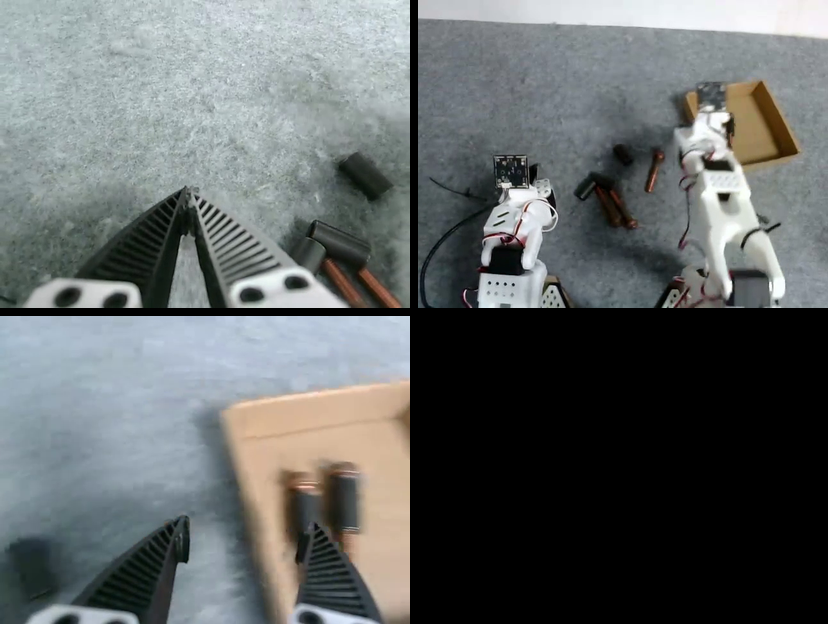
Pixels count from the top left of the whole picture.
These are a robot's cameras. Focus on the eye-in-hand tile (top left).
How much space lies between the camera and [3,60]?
0.832ft

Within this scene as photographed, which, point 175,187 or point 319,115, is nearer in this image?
point 175,187

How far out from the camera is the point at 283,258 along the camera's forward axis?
8.4cm

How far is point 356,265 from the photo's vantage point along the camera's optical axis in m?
0.165

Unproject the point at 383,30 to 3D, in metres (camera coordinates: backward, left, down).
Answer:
(-0.325, -0.201, -0.140)

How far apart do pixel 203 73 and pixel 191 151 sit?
87 millimetres

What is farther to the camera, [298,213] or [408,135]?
[408,135]

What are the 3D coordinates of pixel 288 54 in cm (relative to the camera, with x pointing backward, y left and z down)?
(-28.6, -8.2, -9.9)

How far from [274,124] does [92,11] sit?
0.226 meters

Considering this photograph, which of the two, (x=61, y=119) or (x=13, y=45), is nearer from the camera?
(x=61, y=119)

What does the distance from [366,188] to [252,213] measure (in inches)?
3.19

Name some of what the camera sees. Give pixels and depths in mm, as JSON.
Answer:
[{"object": "black end sleeve", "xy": [339, 241], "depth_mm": 168}]

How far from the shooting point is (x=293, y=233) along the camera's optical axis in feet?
0.602

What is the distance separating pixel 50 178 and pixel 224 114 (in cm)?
13.5

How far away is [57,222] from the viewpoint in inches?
6.93

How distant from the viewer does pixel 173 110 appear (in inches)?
9.20

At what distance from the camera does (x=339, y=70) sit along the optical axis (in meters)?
0.279

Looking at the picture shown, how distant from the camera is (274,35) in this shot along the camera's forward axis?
0.996ft
